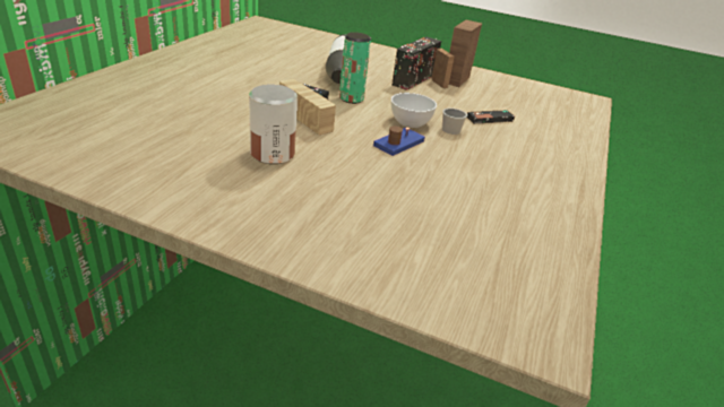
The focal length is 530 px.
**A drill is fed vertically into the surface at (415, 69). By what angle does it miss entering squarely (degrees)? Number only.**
89

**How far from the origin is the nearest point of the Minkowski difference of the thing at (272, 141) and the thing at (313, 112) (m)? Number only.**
0.075

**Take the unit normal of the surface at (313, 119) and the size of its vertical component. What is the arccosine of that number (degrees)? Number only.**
90

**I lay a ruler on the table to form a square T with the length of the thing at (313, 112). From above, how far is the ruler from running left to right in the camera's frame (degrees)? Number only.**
42

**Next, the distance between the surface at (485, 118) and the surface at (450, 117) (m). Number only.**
0.112

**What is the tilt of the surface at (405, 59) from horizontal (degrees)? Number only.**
90

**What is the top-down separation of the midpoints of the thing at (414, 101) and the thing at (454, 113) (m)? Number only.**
0.081

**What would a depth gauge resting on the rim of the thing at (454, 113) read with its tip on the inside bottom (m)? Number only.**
0.032

